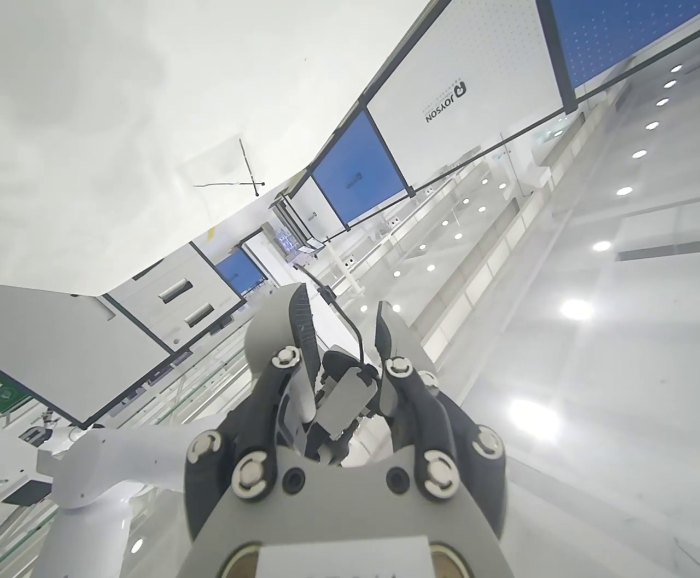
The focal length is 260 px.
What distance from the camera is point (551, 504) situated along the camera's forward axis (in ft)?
8.30

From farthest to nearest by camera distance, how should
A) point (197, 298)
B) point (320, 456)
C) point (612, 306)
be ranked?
point (612, 306)
point (197, 298)
point (320, 456)

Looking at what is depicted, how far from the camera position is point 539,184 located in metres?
4.34

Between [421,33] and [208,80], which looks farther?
[421,33]

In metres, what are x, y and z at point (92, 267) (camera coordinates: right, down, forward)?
(-0.363, -0.055, 0.346)

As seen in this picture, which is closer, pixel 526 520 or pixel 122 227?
pixel 122 227

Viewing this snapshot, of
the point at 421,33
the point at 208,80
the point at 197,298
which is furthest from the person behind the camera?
the point at 421,33

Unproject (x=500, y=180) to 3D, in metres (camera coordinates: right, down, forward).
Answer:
(3.015, -2.463, 4.810)

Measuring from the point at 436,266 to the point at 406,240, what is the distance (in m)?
0.92

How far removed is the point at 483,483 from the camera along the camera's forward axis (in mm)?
62

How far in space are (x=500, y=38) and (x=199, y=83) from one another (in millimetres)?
2171

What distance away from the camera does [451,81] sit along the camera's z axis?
171.7 centimetres

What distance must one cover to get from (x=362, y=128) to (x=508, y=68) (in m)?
1.15

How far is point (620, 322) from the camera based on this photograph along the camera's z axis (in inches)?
111.16

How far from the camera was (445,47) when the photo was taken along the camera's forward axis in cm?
162.5

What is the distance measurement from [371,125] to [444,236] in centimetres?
343.8

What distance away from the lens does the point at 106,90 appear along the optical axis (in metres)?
0.15

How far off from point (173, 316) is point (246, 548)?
115.7cm

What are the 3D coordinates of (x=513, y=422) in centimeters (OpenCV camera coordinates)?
(198.7, 138.5, 292.2)

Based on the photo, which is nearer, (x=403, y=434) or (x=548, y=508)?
(x=403, y=434)

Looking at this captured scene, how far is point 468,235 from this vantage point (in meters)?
4.72

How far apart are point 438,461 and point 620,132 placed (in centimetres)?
745.6

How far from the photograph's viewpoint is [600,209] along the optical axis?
3731 millimetres
